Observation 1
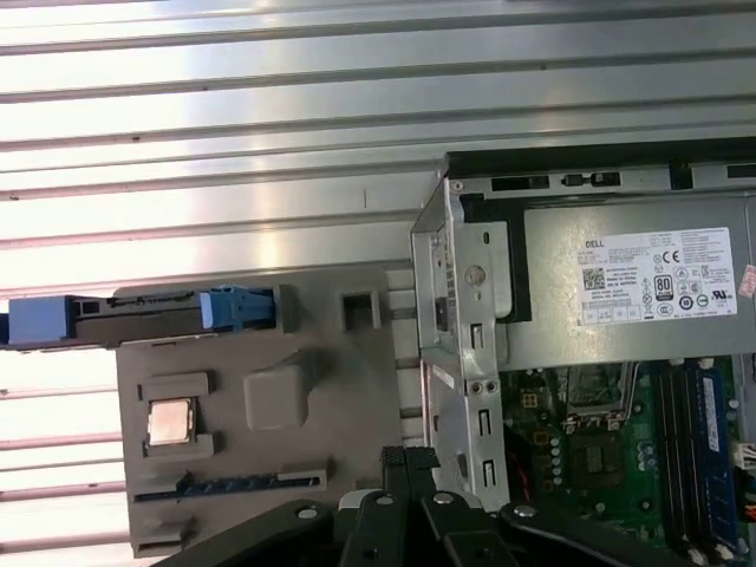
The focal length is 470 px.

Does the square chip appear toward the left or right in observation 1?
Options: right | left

right

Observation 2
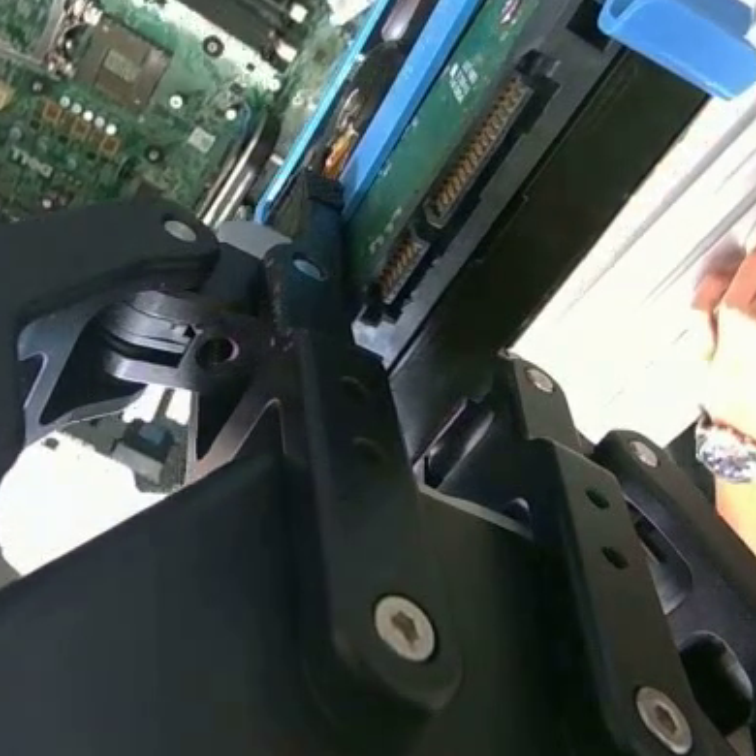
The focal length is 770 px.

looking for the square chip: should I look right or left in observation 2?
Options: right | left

left

